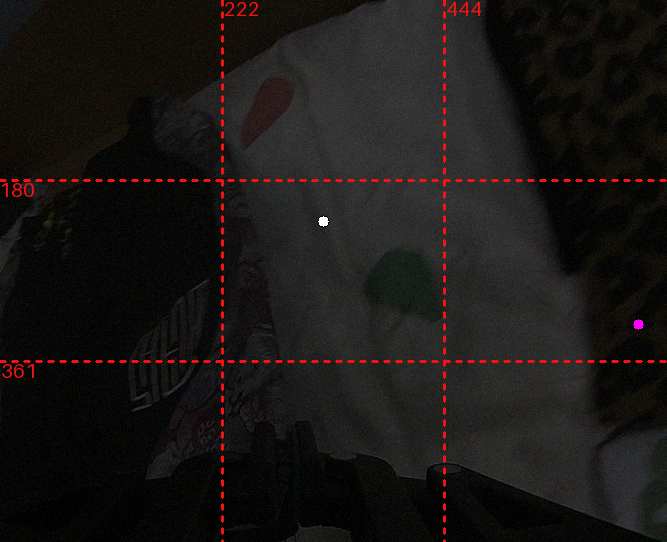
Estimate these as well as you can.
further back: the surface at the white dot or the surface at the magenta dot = the surface at the white dot
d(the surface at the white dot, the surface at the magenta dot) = 211 millimeters
